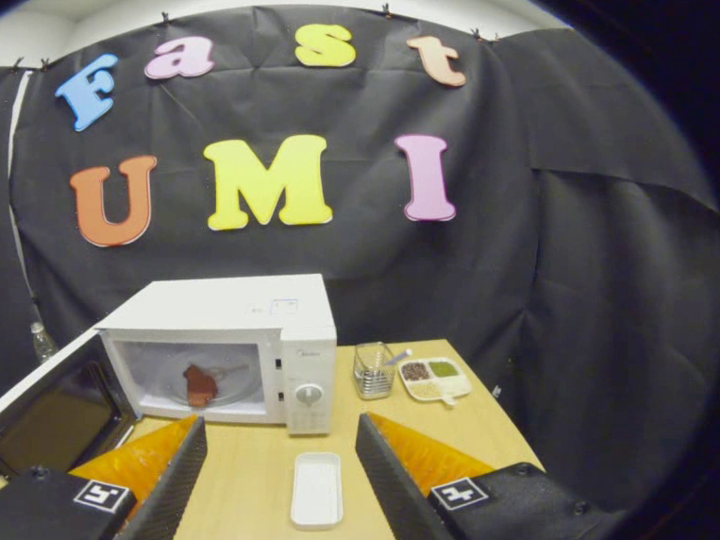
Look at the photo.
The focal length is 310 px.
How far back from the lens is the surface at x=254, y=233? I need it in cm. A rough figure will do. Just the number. 83
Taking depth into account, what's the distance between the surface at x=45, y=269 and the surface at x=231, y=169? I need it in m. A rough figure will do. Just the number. 0.80
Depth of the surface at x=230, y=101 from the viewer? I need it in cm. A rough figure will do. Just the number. 72
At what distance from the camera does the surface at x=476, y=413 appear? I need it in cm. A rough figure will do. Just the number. 56
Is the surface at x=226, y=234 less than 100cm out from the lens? yes
